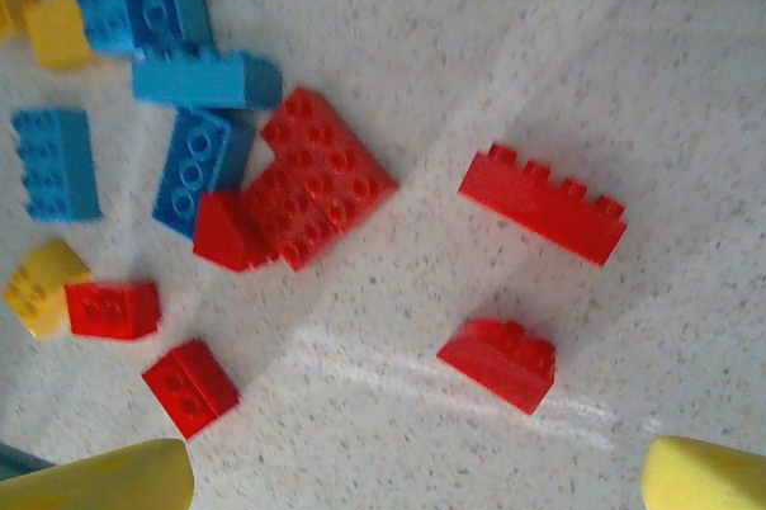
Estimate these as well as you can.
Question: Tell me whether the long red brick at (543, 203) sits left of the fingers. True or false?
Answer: False.

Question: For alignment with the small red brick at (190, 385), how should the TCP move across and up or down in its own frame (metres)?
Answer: Left: 0.124 m, down: 0.104 m.

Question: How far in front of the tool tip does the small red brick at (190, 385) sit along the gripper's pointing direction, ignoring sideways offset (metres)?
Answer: 0.153 m.

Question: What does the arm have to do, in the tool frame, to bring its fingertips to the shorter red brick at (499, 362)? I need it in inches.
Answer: Right: 1.4 in, down: 2.0 in, forward: 4.1 in.

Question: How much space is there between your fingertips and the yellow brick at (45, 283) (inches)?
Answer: 12.0 in.

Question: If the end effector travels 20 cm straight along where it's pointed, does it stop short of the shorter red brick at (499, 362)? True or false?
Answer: False.

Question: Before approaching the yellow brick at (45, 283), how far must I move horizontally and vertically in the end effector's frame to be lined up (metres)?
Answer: Left: 0.223 m, down: 0.063 m.

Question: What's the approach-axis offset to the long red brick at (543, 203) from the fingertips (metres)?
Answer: 0.117 m.

